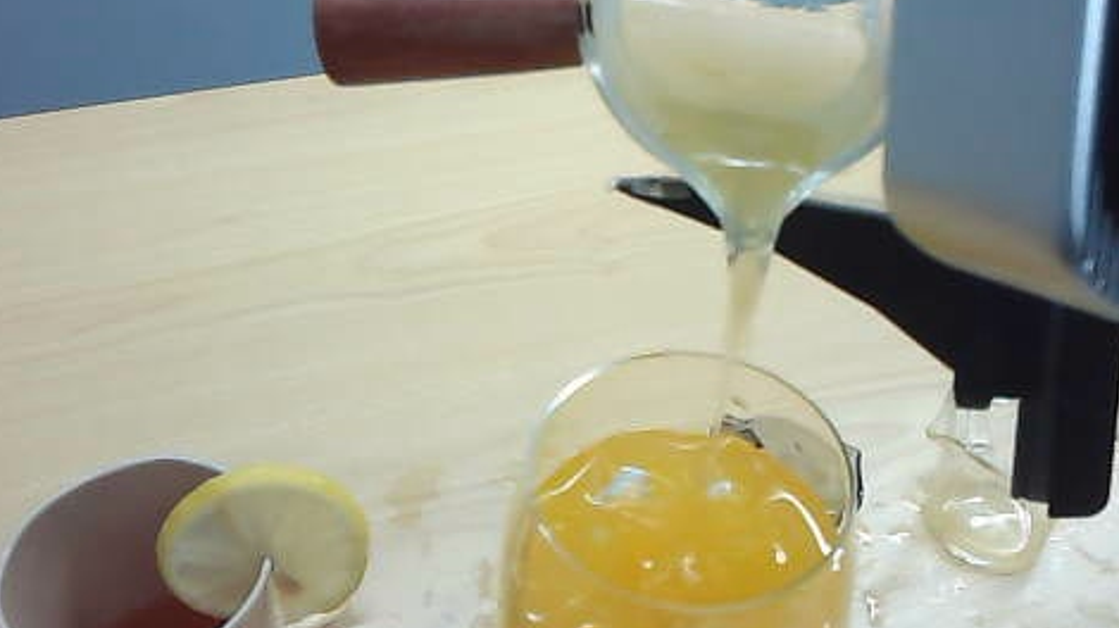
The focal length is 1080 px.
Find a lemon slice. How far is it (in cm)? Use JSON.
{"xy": [279, 512], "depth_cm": 31.0}
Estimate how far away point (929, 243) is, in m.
0.117
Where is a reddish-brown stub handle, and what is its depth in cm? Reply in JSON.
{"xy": [384, 29], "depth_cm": 18.4}
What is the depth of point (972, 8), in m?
0.107
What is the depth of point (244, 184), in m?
0.593
